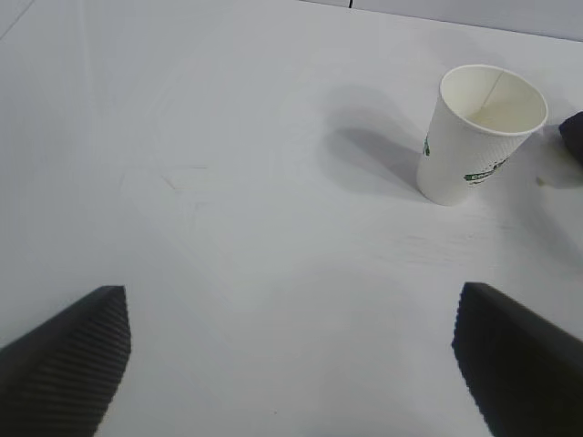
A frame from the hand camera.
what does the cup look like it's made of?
Paper, by the look of it
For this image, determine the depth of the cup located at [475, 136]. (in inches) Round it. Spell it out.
fifteen inches
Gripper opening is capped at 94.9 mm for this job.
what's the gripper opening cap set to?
The gripper opening is capped at 94.9 mm.
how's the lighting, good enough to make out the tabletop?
Yes, the light is fairly even and bright, with only soft shadows on the table.
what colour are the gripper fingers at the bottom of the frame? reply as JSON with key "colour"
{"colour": "black"}
